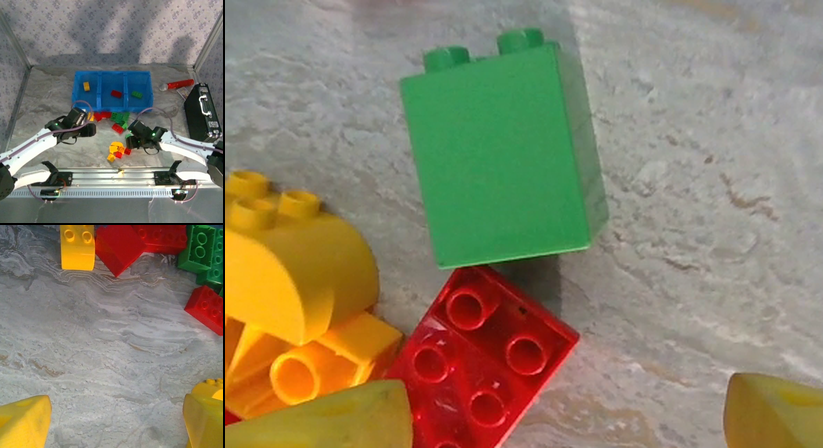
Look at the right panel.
Operator: Robot, how far forward along the gripper's pointing direction is the green lego @ (501, 152) from your fingertips?
A: 5 centimetres
B: 3 centimetres
Robot: B: 3 centimetres
Operator: Within 5 centimetres, is the end effector aimed at the flat red lego @ (471, 388)?
A: Yes
B: No
Robot: A: Yes
Operator: Would the gripper still be short of the flat red lego @ (471, 388) after advancing 1 centimetre in the direction it points?
A: No
B: Yes
Robot: B: Yes
Operator: Test item: indicate whether the green lego @ (501, 152) is located left or right of the gripper.
A: right
B: left
Robot: B: left
